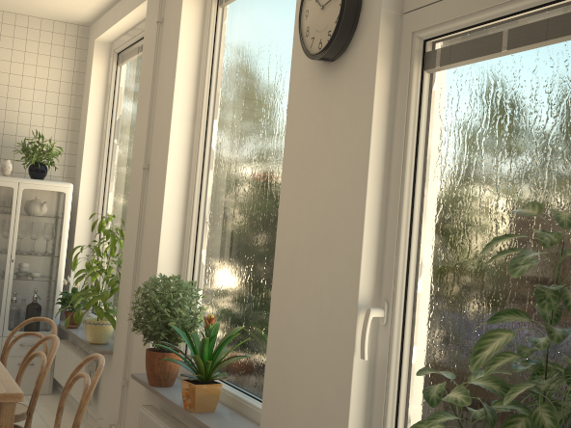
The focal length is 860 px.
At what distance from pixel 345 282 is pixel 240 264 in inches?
54.4

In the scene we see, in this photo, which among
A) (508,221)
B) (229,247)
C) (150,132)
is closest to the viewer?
(508,221)

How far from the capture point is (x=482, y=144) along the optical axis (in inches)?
92.7

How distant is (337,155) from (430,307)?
65 centimetres

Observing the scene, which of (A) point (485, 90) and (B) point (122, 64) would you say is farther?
(B) point (122, 64)

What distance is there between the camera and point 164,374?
429cm

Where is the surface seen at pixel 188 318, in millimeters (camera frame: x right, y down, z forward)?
(-489, 530, 4418)

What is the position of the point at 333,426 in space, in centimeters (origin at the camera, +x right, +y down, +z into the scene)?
(15, 68, 276)

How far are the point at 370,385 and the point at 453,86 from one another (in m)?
0.97

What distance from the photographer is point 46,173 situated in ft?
21.9

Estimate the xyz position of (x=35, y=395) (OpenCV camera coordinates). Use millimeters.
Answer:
(-994, 723, 3526)

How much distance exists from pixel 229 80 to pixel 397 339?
221 centimetres

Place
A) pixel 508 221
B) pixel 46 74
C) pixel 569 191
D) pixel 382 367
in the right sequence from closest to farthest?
1. pixel 569 191
2. pixel 508 221
3. pixel 382 367
4. pixel 46 74

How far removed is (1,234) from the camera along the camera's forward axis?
6409 mm

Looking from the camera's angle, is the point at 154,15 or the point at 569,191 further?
the point at 154,15

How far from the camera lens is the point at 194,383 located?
3794mm

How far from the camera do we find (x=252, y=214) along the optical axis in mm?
4009

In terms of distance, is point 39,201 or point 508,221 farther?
point 39,201

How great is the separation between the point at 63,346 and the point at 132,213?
1537mm

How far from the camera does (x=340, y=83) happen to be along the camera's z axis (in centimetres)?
292

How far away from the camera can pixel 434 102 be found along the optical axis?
259cm

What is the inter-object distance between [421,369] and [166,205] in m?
3.29

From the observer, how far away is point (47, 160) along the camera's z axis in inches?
262
